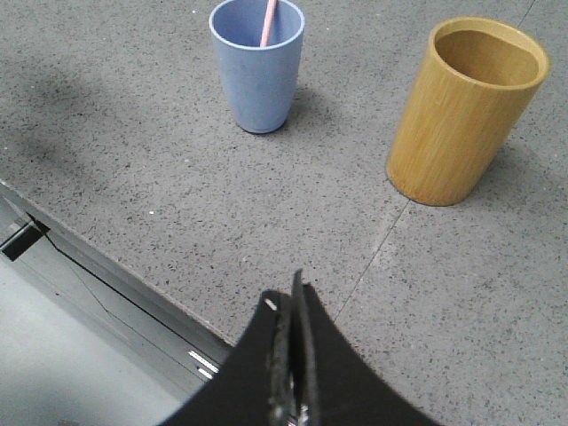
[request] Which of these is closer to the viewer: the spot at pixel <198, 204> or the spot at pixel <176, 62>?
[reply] The spot at pixel <198, 204>.
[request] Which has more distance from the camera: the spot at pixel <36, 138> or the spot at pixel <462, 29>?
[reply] The spot at pixel <36, 138>.
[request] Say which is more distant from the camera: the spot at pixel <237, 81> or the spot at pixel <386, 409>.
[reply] The spot at pixel <237, 81>.
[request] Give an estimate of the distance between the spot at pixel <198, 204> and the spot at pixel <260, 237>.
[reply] Approximately 6.4 centimetres.
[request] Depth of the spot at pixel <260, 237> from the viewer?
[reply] Approximately 36.3 centimetres.
